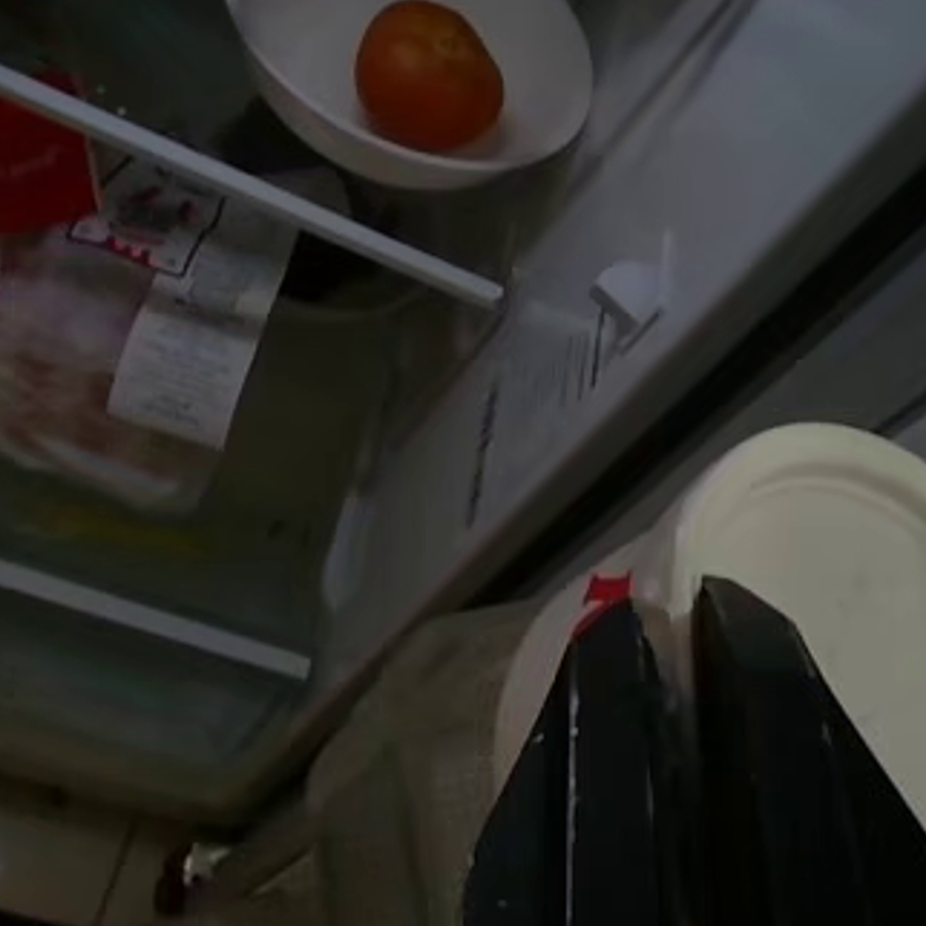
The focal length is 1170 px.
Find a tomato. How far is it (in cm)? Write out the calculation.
Pixel: (429, 81)
Endpoints: (389, 5), (459, 144)
Span in the image = sqrt((459 - 389)^2 + (144 - 5)^2) = 156 px
Real span ≈ 6.6 cm
Distance from the camera = focal length * real span / span in the image = 1170 * 6.6 / 156 = 49.5 cm
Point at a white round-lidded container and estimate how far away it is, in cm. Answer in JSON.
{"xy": [907, 599], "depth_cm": 14.6}
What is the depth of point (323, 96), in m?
0.496
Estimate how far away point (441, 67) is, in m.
0.488
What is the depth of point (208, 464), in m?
0.610
